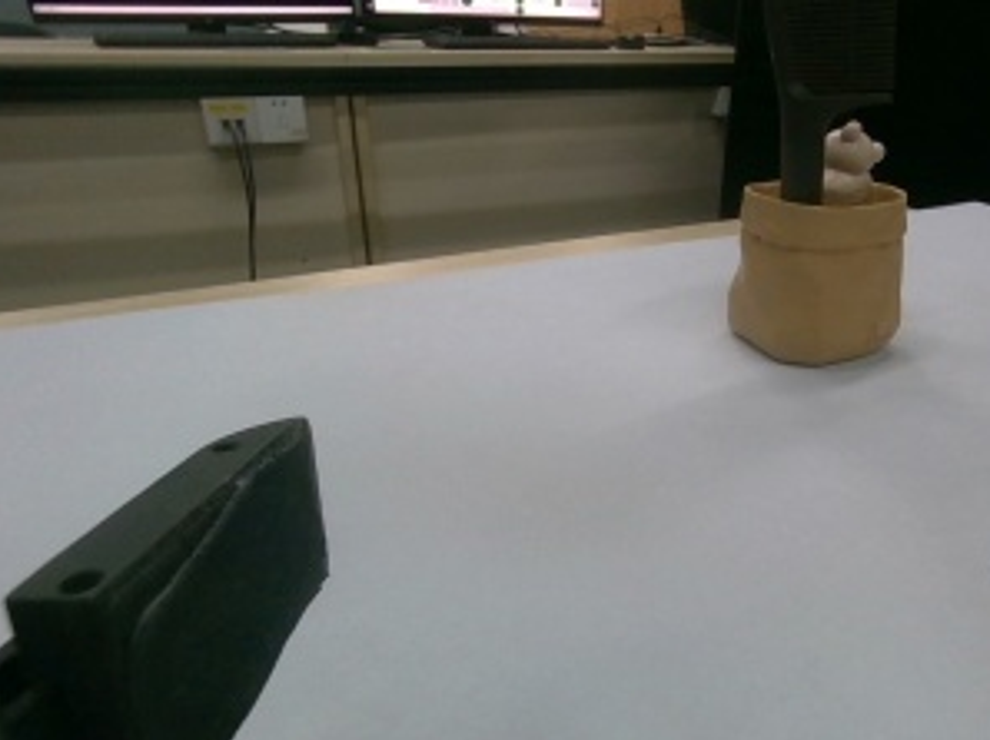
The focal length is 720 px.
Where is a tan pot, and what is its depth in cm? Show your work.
Location: (815, 290)
Opposite edges: (739, 273), (898, 273)
Span in pixels = 898 − 739 = 159 px
Real span ≈ 7.4 cm
Depth = focal length × real span ÷ span in pixels = 720 × 7.4 ÷ 159 = 33.5 cm
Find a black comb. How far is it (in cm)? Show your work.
Location: (815, 84)
Opposite edges: (782, 102), (888, 102)
Span in pixels = 888 − 782 = 106 px
Real span ≈ 4.1 cm
Depth = focal length × real span ÷ span in pixels = 720 × 4.1 ÷ 106 = 27.8 cm
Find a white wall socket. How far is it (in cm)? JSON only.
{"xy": [274, 117], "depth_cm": 128.0}
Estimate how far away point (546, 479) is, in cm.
26.4
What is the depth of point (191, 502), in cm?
7.0
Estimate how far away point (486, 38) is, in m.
1.62
